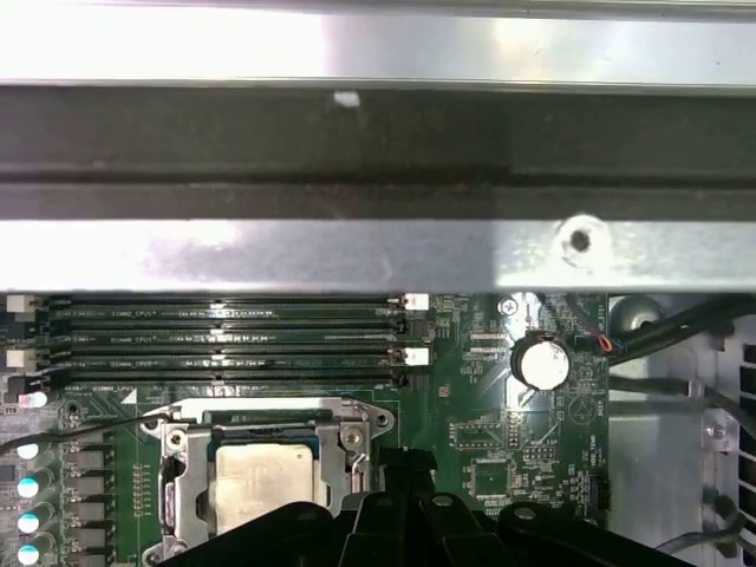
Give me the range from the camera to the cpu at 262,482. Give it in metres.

Around 0.185 m

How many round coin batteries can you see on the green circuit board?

There is one coin battery on the board.

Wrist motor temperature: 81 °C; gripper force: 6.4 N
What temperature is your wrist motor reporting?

My wrist motor is reporting 81 °C.

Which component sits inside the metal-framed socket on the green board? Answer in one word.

CPU

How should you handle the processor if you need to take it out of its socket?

Release the socket's retention frame first, then lift the processor straight up by its edges without touching the contacts.

